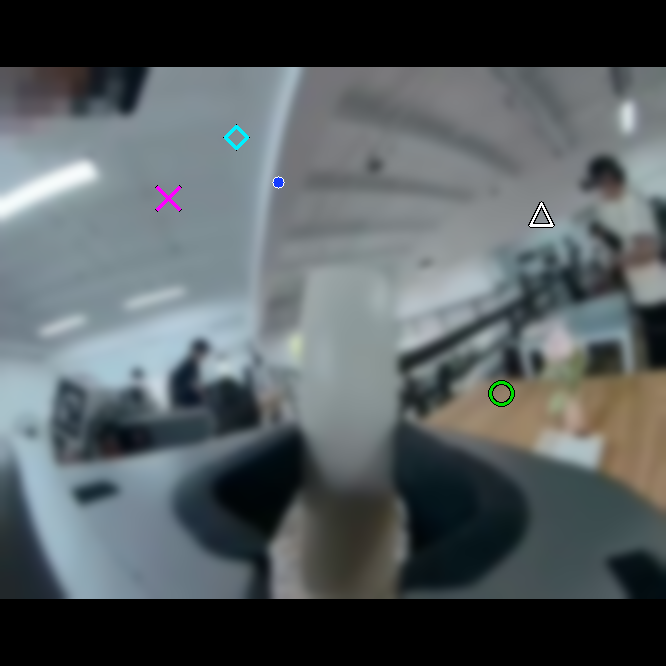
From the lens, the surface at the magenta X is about 2.47 m away.
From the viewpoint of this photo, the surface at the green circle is 0.82 m away.
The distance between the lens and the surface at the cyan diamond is 1.95 m.
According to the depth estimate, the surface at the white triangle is 3.68 m from the camera.
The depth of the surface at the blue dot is 1.13 m.
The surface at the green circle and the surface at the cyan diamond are 3.37 m apart.
